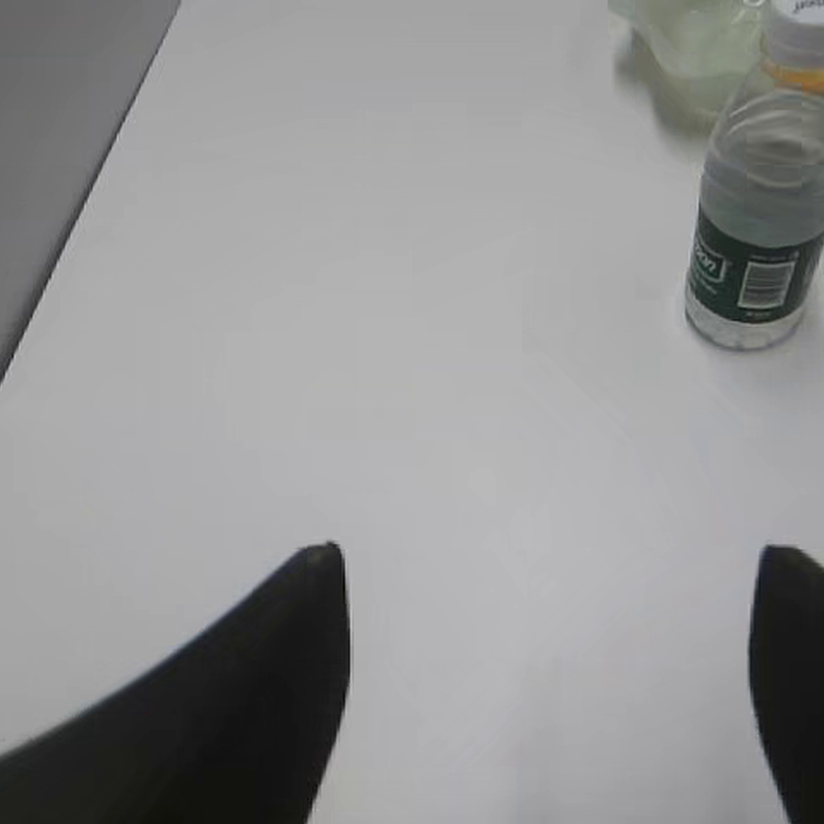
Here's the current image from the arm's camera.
Query: How far should I advance the hand so its fingertips are level with the white cap located at <807, 33>, in m?
Result: 0.223 meters.
Query: For the gripper to line up with the white cap located at <807, 33>, what vertical move in the gripper's frame is needed, in m?
Result: Up by 0.083 meters.
Query: You're trying to reach the white cap located at <807, 33>. Move left or right?
Result: Right.
